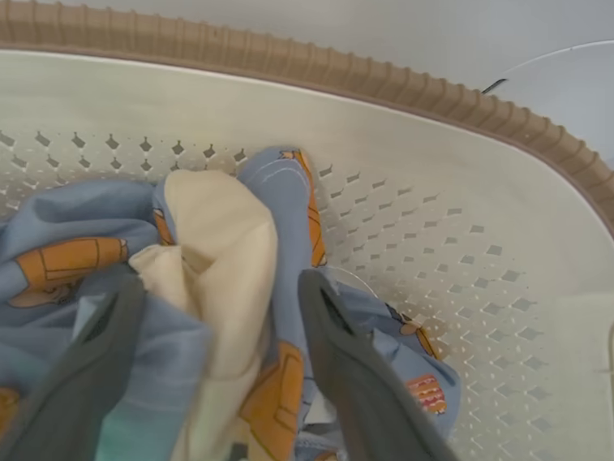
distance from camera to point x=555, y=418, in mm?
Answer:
About 172 millimeters
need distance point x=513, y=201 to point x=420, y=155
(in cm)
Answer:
About 3.7 centimeters
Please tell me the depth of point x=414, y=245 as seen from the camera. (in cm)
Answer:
About 17.7 centimeters
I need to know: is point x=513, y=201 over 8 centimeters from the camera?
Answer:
Yes
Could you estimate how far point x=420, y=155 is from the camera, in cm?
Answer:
About 13.8 centimeters
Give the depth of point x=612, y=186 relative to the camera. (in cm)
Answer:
About 13.5 centimeters
